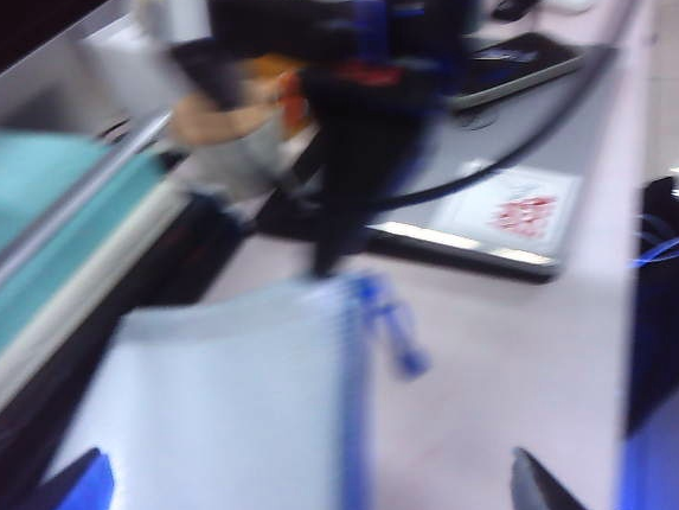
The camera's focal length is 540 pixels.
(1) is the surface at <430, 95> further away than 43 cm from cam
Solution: No
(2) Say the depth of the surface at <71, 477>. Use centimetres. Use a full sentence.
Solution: The camera sees the surface at <71, 477> at a depth of 8.6 cm.
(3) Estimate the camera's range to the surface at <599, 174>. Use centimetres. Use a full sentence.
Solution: The distance between the lens and the surface at <599, 174> is 45.6 cm.
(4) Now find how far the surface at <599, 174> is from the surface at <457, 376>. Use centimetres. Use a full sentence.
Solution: The 3D distance between the surface at <457, 376> and the surface at <599, 174> comes to 23.4 cm.
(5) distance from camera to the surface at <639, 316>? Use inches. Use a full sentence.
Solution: From the viewpoint of this photo, the surface at <639, 316> is 31.0 in away.
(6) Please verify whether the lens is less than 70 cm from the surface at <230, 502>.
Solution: Yes
